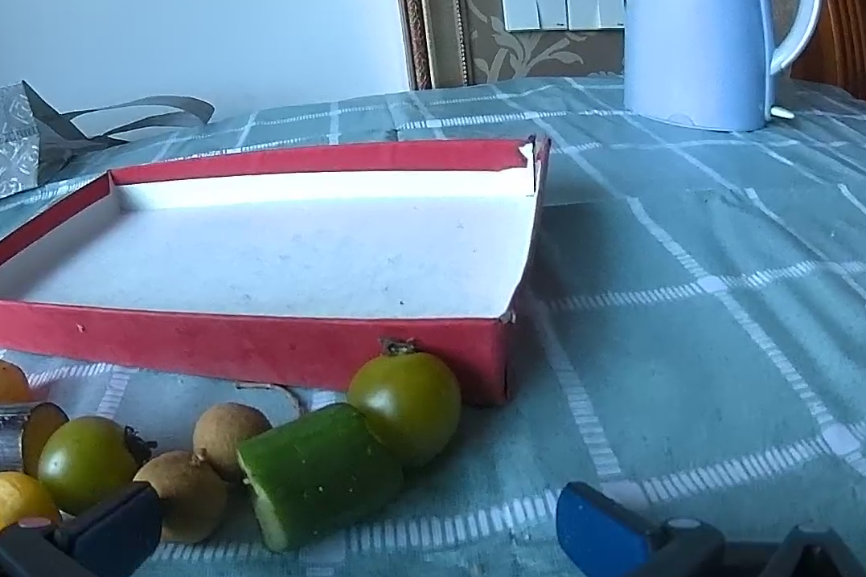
If a flash went off at the camera, which object would its light reach last, the blue kettle or the green cucumber chunk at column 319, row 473?
Answer: the blue kettle
If the picture were flipped upside down, would the green cucumber chunk be below the blue kettle?
Answer: no
If a pointer moved straight across the picture from right to left, would it pass the blue kettle before the green cucumber chunk?
Answer: yes
Reading the image line by line, starting at the top like a page of text, which of the green cucumber chunk or the blue kettle comes earlier?
Answer: the blue kettle
If the photo were rotated a quarter turn clockwise, would the blue kettle end up nearer the top or bottom?
Answer: bottom
